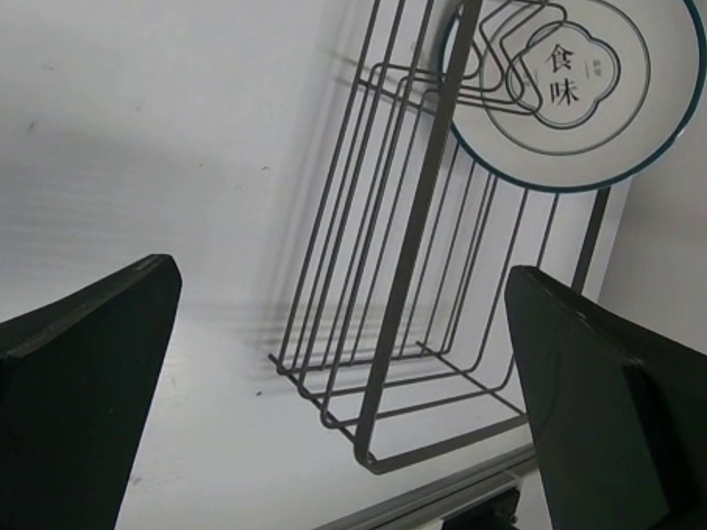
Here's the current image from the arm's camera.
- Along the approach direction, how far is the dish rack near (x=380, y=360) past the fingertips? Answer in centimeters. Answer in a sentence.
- Measured along the approach axis, the fingertips are short of the dish rack near (x=380, y=360) by 5.5 cm.
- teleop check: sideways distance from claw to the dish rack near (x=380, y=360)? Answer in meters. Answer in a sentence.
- In the left-right direction, the dish rack near (x=380, y=360) is displaced from the claw by 0.014 m to the right.
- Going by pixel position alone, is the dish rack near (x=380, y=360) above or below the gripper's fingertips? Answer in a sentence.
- The dish rack near (x=380, y=360) appears below the gripper's fingertips in the picture.
